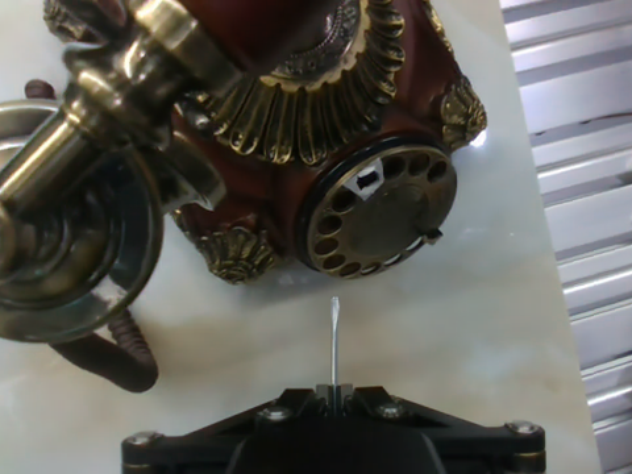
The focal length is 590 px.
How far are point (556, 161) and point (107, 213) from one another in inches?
12.59

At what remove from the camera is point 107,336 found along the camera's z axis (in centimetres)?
35.8

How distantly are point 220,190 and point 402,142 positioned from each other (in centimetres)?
10.6

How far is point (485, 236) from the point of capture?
38.0 cm

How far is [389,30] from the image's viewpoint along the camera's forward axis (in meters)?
0.25

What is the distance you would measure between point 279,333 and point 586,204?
21.8cm

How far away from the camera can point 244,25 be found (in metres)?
0.11

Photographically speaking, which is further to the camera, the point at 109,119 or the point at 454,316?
the point at 454,316

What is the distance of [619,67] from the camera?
1.243 ft

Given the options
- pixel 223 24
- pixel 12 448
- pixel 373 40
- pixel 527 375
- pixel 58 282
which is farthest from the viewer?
pixel 527 375

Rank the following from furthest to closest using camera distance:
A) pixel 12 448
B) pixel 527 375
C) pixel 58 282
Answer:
pixel 527 375 → pixel 12 448 → pixel 58 282

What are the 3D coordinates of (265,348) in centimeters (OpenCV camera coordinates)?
(-3.1, 6.9, 37.3)

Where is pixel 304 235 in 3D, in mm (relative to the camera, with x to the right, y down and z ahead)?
(-5, -1, 272)

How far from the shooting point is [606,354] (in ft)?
1.31

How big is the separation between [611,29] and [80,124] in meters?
0.37

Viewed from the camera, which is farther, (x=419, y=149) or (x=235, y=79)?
(x=419, y=149)

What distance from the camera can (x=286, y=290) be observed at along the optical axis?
0.37m

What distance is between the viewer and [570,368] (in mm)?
396

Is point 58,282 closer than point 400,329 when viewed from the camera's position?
Yes

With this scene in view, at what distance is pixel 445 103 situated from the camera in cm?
30.8

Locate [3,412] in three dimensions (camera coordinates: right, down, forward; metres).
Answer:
(-0.184, 0.103, 0.362)

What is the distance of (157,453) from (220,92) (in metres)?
0.07

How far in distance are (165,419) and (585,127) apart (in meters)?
0.33
